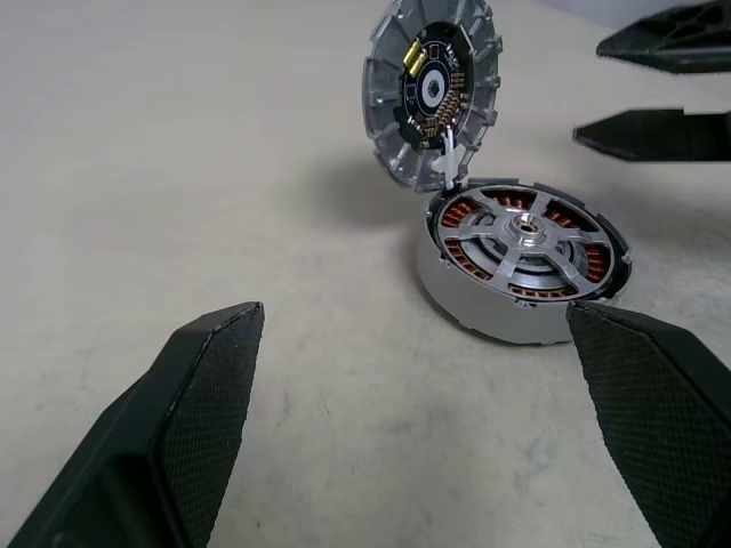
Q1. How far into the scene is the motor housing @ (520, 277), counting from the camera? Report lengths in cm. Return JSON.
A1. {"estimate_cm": 14.0}

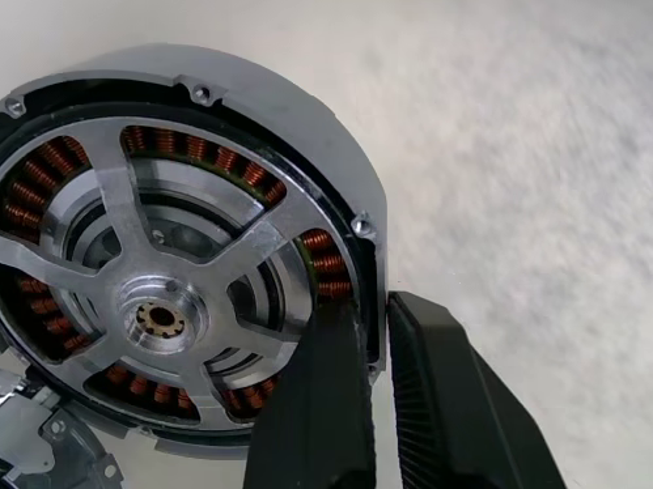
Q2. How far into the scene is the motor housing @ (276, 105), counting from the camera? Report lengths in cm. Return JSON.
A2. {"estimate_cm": 8.8}

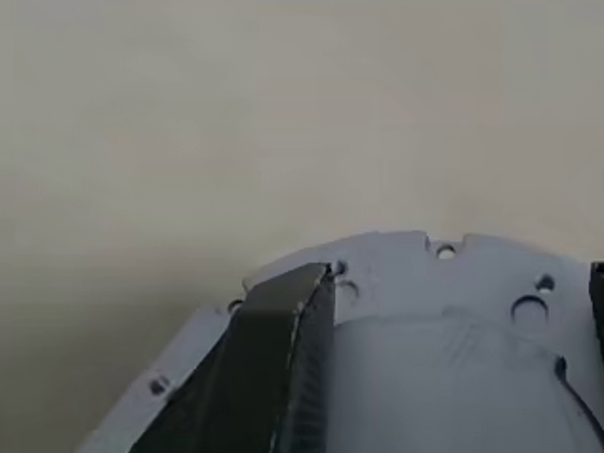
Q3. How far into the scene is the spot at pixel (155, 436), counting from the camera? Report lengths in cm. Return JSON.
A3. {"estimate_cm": 6.9}

